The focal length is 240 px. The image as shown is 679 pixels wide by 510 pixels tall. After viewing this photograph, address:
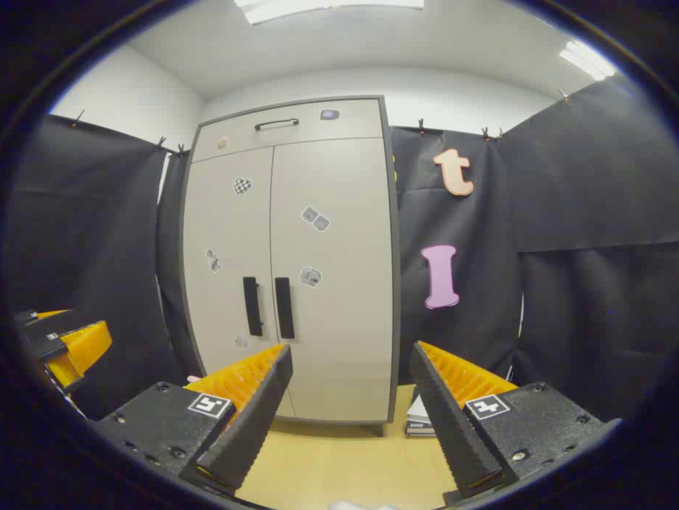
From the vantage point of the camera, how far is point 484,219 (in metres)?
0.952

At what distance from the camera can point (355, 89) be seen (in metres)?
1.119

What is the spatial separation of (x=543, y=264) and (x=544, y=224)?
206 mm

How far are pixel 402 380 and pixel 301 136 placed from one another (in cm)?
113.1

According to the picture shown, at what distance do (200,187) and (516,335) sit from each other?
1.505 meters

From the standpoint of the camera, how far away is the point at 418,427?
0.507 meters

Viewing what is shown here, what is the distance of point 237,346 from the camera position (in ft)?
1.635

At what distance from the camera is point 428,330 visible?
3.171 feet

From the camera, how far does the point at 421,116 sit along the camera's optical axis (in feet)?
3.364

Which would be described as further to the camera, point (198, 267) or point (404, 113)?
point (404, 113)

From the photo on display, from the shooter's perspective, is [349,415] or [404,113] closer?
[349,415]

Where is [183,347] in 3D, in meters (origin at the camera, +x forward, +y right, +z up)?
(0.958, -0.841, -0.552)

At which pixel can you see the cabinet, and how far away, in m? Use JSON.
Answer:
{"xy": [290, 267], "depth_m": 0.480}

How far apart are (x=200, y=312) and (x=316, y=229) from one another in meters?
0.375

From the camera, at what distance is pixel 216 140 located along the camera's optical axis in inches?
20.04

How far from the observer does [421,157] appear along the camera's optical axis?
1010 mm

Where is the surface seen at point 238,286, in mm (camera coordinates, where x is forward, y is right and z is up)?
(488, -228, -80)
